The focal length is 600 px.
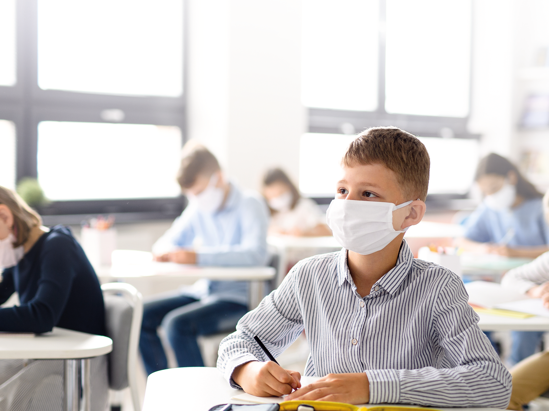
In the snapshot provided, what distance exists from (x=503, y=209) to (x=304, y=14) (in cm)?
252

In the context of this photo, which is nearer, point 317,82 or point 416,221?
point 416,221

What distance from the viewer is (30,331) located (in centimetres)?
163

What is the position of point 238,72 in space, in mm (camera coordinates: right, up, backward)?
(-257, 958, -4348)

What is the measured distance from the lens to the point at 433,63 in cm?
621

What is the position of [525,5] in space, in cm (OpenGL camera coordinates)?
(242, 194, -601)

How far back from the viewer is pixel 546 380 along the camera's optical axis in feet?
6.19

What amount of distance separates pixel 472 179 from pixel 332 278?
18.0 feet

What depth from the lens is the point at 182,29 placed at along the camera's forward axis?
14.9 feet

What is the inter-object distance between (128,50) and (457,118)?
11.8 feet

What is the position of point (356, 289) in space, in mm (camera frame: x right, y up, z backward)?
(164, -170, -1234)

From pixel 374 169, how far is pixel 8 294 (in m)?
1.42

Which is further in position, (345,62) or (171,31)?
(345,62)

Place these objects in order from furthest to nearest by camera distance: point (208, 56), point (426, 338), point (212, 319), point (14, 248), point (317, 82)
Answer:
1. point (317, 82)
2. point (208, 56)
3. point (212, 319)
4. point (14, 248)
5. point (426, 338)

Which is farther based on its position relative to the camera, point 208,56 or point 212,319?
point 208,56

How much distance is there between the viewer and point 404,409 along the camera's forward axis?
1.05 meters

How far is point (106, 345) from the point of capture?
5.03ft

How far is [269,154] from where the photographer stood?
457cm

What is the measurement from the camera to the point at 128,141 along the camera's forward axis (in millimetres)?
4281

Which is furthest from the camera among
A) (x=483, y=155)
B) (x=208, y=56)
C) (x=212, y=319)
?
(x=208, y=56)

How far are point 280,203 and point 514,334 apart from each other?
177 centimetres

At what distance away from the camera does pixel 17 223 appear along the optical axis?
183 cm

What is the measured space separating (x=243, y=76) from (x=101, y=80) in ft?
3.29
